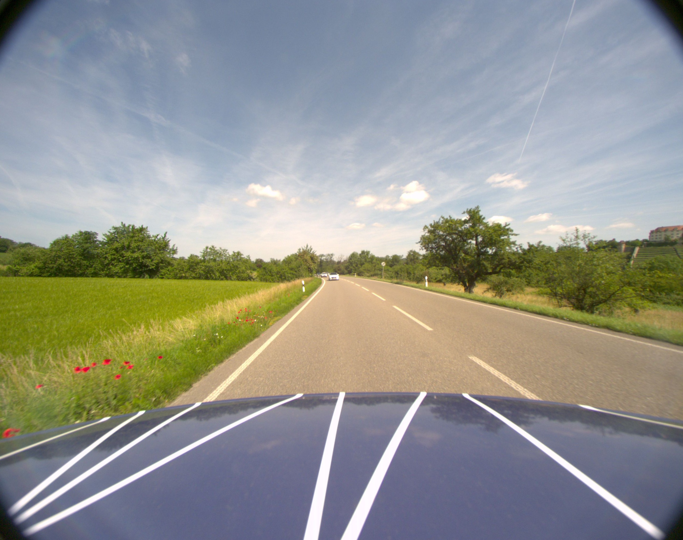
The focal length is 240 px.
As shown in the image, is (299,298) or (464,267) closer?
(299,298)

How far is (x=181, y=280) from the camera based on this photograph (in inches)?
1506

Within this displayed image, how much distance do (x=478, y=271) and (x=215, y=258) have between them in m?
42.0

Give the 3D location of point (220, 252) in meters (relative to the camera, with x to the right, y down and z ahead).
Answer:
(-22.96, -3.79, 45.20)

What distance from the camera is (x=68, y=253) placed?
3432cm

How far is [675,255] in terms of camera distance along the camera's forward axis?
229 ft

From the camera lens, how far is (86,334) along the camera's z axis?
863 centimetres

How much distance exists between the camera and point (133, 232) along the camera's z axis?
39.4m

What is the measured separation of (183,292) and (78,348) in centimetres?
1549

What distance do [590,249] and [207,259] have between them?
4928 cm

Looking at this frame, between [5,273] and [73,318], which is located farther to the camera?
[5,273]

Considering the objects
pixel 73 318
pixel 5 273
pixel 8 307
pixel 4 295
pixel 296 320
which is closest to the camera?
pixel 296 320

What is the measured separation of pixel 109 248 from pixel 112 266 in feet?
11.6

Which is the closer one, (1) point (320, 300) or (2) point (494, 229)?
(1) point (320, 300)

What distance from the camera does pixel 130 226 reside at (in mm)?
39091

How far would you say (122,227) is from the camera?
38.1m

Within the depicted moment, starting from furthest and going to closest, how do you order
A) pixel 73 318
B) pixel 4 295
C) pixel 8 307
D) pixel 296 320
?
pixel 4 295 → pixel 8 307 → pixel 73 318 → pixel 296 320

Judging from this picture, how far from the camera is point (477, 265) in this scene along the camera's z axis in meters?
20.6

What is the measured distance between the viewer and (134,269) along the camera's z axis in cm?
3842

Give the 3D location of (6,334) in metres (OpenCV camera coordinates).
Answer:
(-11.98, 2.19, 8.55)

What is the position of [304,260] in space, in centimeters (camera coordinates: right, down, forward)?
(-932, -290, 5811)

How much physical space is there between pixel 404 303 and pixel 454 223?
13.6 m

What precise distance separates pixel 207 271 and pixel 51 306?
3029 cm
